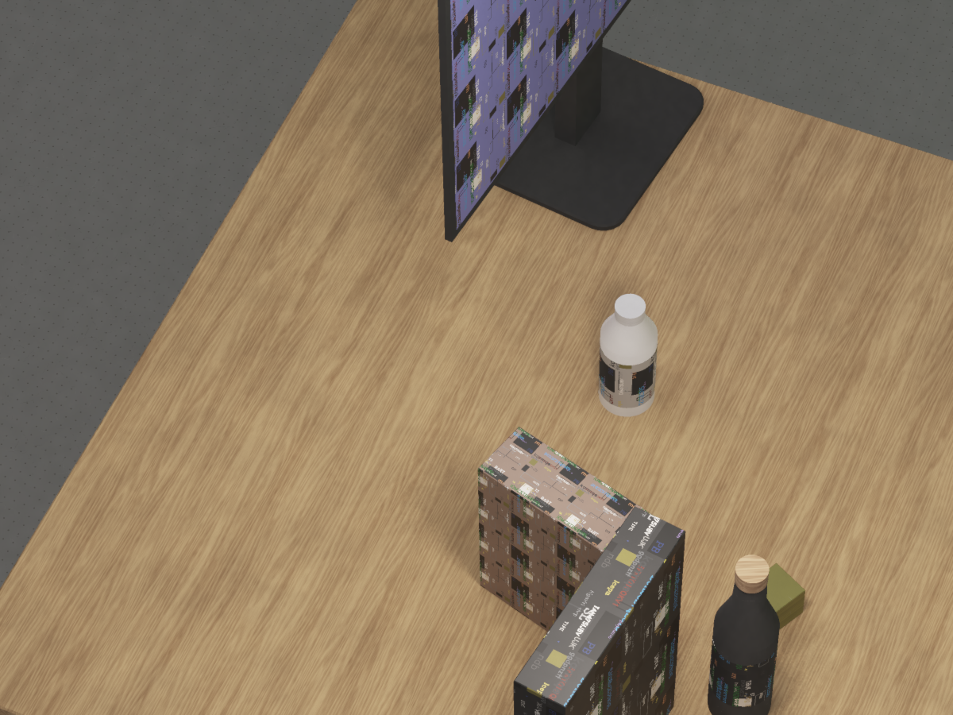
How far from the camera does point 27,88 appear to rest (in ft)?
16.116

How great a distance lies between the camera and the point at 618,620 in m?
2.937

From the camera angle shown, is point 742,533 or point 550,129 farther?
point 550,129

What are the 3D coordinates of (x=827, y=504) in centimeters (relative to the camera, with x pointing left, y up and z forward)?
(-34.4, -14.4, 336.7)

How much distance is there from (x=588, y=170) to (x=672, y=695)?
651 millimetres

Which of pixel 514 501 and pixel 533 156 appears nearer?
pixel 514 501

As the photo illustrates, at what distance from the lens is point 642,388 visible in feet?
11.151

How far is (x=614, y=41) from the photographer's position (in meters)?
4.952

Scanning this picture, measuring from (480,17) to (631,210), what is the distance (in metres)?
0.461

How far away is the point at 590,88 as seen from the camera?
11.782 ft

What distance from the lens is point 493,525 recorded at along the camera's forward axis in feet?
10.532

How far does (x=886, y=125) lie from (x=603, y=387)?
1.551 m

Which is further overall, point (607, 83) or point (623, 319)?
point (607, 83)

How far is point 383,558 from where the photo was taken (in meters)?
3.336

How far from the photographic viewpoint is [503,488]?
123.83 inches

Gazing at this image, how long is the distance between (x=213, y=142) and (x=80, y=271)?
285mm

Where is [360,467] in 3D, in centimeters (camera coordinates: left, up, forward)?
(11.5, -10.9, 339.9)
